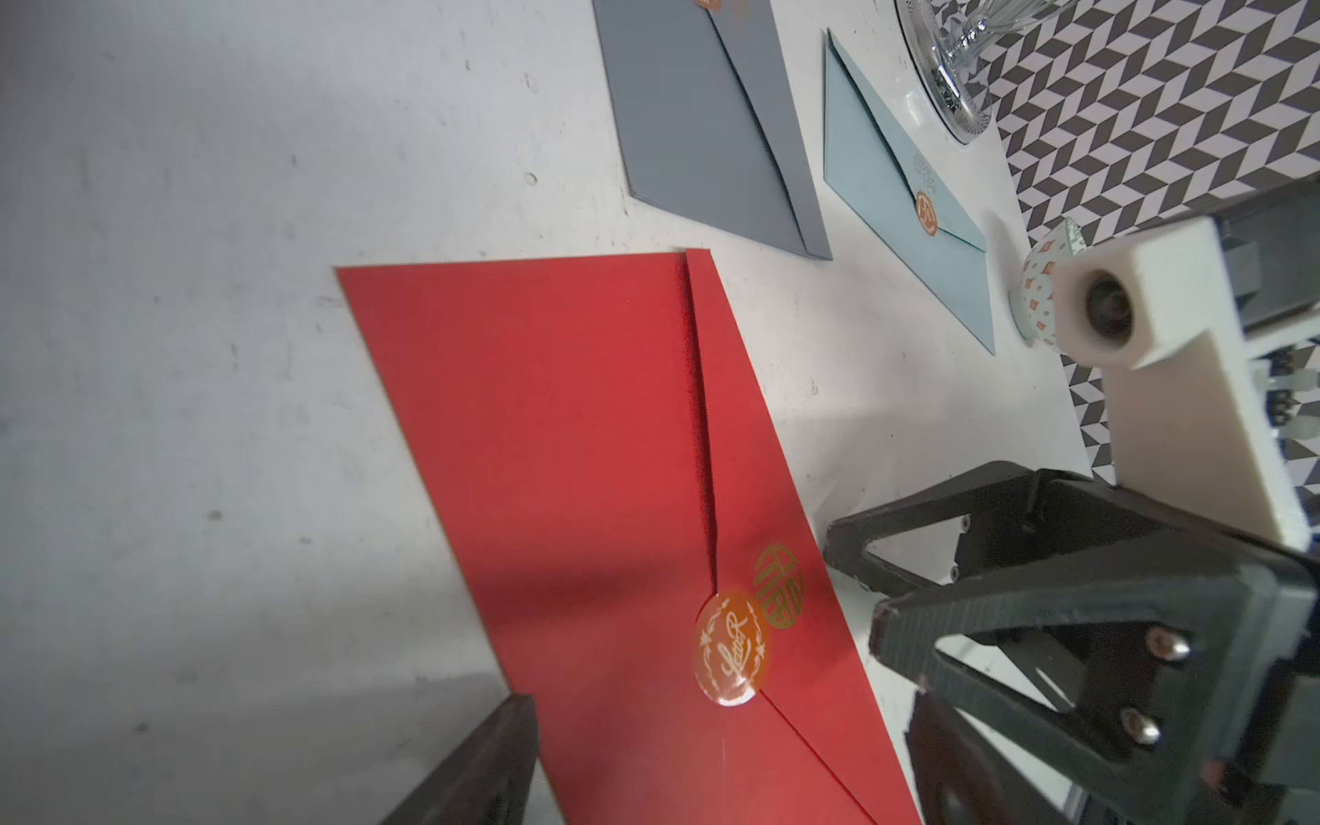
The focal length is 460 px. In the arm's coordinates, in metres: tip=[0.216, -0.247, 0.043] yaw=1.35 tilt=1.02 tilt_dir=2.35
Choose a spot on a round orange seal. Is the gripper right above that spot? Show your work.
Round orange seal: pixel (731, 623)
Spot straight below the gripper: (623, 689)
Offset right in the picture ~ 0.037 m
Offset up in the picture ~ 0.014 m
Picture right, in the arm's axes = (cos(yaw), sin(yaw)) = (cos(1.35), sin(1.35)) = (0.219, 0.976)
Picture up, in the arm's axes = (-sin(yaw), cos(yaw)) = (-0.976, 0.219)
Move = offset right * picture right + offset up * picture up = 0.037 * (0.219, 0.976) + 0.014 * (-0.976, 0.219) = (-0.006, 0.039) m
Goal = tip + move = (0.216, -0.247) + (-0.006, 0.039) = (0.210, -0.208) m
Distance to move = sqrt((-0.006)**2 + 0.039**2) = 0.039 m
Lined up (within 0.02 m)? 0.039 >= 0.02, so no
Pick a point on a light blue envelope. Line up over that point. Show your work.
Light blue envelope: pixel (877, 170)
Spot straight below the gripper: (623, 689)
Offset right in the picture ~ 0.160 m
Offset up in the picture ~ 0.263 m
Picture right, in the arm's axes = (cos(yaw), sin(yaw)) = (cos(1.35), sin(1.35)) = (0.219, 0.976)
Picture up, in the arm's axes = (-sin(yaw), cos(yaw)) = (-0.976, 0.219)
Move = offset right * picture right + offset up * picture up = 0.160 * (0.219, 0.976) + 0.263 * (-0.976, 0.219) = (-0.222, 0.214) m
Goal = tip + move = (0.216, -0.247) + (-0.222, 0.214) = (-0.006, -0.033) m
Distance to move = sqrt((-0.222)**2 + 0.214**2) = 0.308 m
Lined up to begin with (within 0.02 m)? 0.308 >= 0.02, so no
